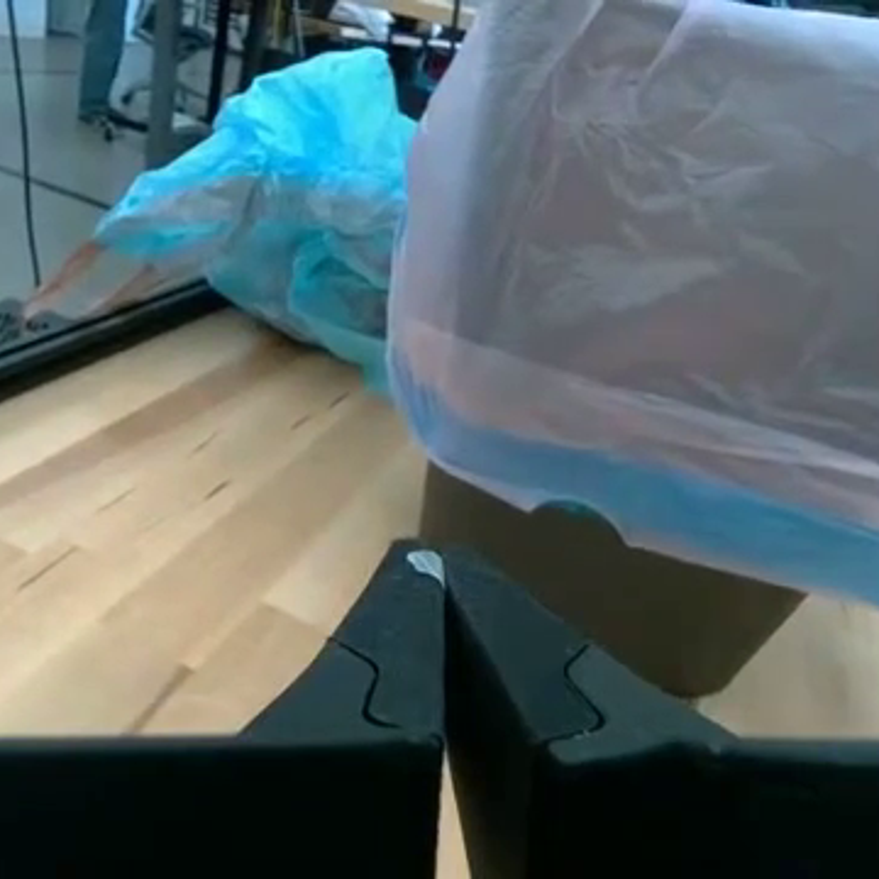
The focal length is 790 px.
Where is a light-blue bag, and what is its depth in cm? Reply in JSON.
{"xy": [274, 208], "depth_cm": 45.9}
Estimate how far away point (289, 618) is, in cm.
31.4
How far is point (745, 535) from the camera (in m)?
0.23
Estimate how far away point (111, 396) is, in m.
0.43
